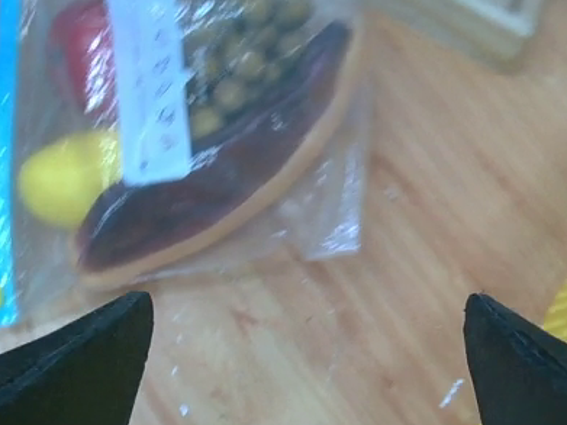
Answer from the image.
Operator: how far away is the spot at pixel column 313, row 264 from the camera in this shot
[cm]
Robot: 41.2 centimetres
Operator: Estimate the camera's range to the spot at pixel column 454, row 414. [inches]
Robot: 15.3 inches
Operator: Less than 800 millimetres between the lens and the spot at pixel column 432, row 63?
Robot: yes
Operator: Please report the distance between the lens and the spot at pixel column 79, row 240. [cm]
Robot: 35.7 centimetres
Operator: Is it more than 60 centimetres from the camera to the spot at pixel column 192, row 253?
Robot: no
